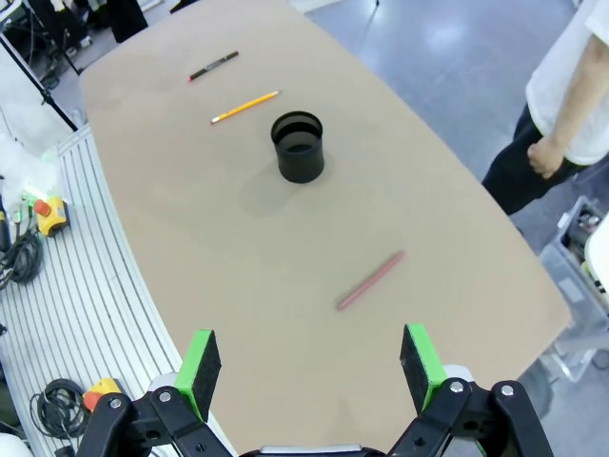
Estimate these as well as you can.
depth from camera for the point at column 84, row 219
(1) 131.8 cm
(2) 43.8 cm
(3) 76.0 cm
(3) 76.0 cm
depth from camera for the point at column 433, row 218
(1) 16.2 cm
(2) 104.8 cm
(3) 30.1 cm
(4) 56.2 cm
(4) 56.2 cm
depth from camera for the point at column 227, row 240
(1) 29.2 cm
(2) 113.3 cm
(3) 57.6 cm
(3) 57.6 cm
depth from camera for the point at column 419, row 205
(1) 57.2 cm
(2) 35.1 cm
(1) 57.2 cm
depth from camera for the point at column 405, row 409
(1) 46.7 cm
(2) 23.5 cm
(1) 46.7 cm
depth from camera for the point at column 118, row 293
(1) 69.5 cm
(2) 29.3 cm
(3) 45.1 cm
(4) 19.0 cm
(1) 69.5 cm
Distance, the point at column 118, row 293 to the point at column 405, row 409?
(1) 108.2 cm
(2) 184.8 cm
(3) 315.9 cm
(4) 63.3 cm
(4) 63.3 cm
